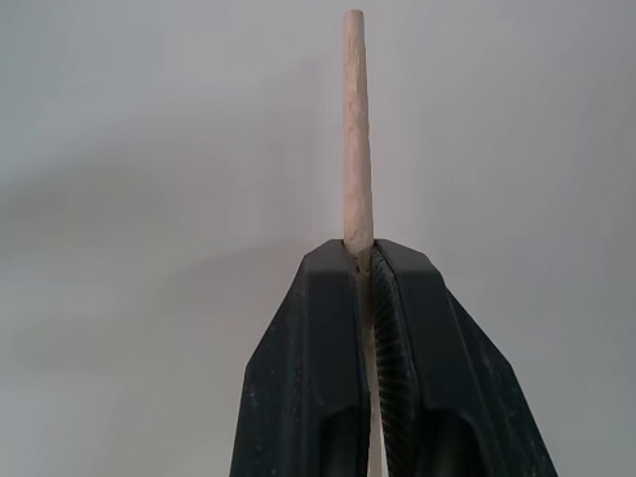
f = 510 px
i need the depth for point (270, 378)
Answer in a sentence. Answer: Measured from the camera, point (270, 378) is 6.5 cm away.
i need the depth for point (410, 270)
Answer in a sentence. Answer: Measured from the camera, point (410, 270) is 7.7 cm away.
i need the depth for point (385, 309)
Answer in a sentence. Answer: Measured from the camera, point (385, 309) is 7.8 cm away.
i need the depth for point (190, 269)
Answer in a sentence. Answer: Measured from the camera, point (190, 269) is 13.4 cm away.
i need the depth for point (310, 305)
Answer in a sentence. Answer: Measured from the camera, point (310, 305) is 7.1 cm away.
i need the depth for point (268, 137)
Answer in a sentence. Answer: Measured from the camera, point (268, 137) is 13.8 cm away.
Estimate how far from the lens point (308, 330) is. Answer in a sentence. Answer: The photo places point (308, 330) at a depth of 6.7 cm.
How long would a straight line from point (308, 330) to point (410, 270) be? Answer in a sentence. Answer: Point (410, 270) lies at a distance from point (308, 330) of about 2.0 cm.
